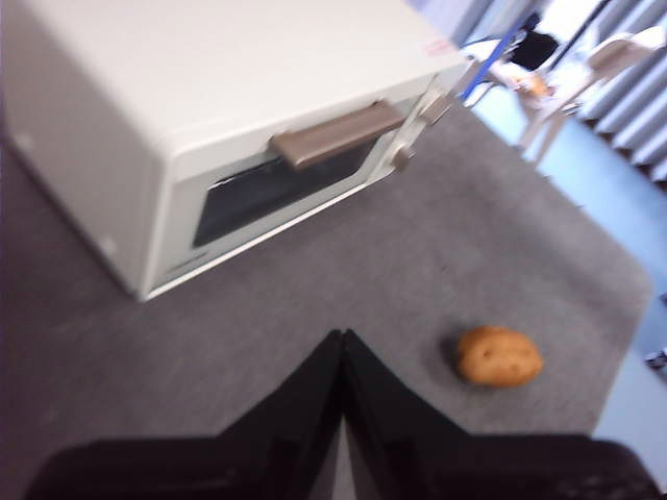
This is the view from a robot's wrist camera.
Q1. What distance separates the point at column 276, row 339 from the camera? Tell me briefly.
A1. Maybe 17.7 inches.

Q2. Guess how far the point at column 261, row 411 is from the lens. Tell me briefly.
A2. Estimated at 3.4 inches.

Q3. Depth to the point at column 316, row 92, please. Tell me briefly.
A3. 13.5 inches or so.

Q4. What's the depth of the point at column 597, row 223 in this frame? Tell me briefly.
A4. Close to 32.2 inches.

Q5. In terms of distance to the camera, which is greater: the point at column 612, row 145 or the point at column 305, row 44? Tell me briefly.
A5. The point at column 612, row 145, it's more distant.

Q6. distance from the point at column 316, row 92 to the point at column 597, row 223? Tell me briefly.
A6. That's roughly 26.1 inches.

